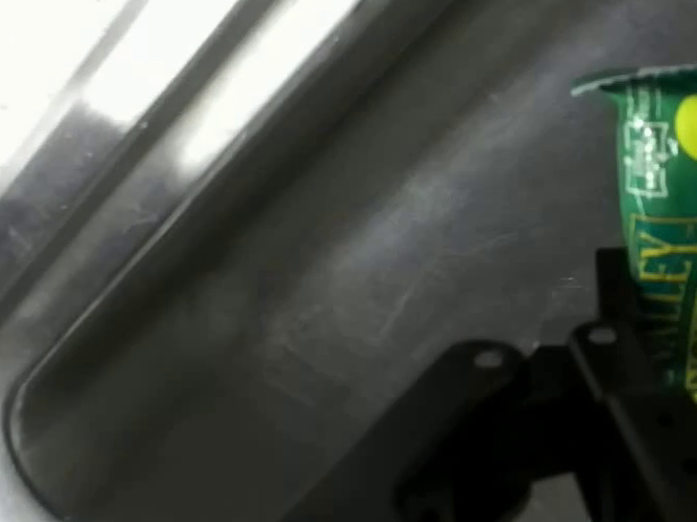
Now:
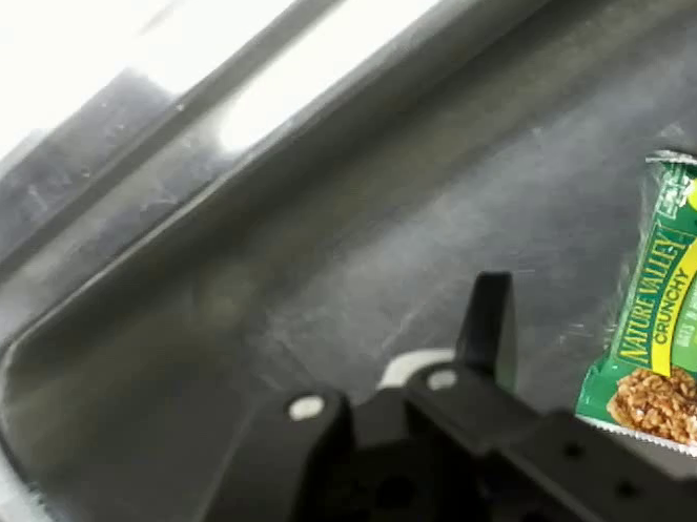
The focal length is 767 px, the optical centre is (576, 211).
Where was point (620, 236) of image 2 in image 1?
[595, 187]
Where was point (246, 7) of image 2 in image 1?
[190, 17]
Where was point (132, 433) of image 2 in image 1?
[154, 455]
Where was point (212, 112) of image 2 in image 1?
[176, 126]
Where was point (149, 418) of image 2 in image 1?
[168, 438]
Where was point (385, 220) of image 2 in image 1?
[362, 209]
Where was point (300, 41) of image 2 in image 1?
[249, 41]
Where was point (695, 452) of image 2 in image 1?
out of view
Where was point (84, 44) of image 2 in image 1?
[36, 80]
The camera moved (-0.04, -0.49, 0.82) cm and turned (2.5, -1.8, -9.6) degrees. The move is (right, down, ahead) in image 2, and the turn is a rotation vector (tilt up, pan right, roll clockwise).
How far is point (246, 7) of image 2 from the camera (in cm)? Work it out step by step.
Match in image 1: (190, 17)
Lens distortion: small
Without the rotation = (190, 17) rotated by (-2.5, 1.8, 9.6) degrees = (258, -3)
Parallax in x = 258 - 246 = 12 px
Pixels from centre = 258 - 576 = -318 px
Depth = (focal length * move right - pixels from centre * move ahead) / parallax = (767 * (-0.04) - (-318) * 0.82) / 12 = (-30.68 - (-260.76)) / 12 = 230.08 / 12 = 19.2 cm
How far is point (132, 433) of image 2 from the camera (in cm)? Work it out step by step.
Match in image 1: (154, 455)
Lens distortion: small
Without the rotation = (154, 455) rotated by (-2.5, 1.8, 9.6) degrees = (143, 416)
Parallax in y = 416 - 433 = -17 px
Pixels from centre = 416 - 211 = 205 px
Depth = (focal length * move down - pixels from centre * move ahead) / parallax = (767 * (-0.49) - 205 * 0.82) / (-17) = (-375.83 - 168.1) / (-17) = -543.93 / (-17) = 32.0 cm
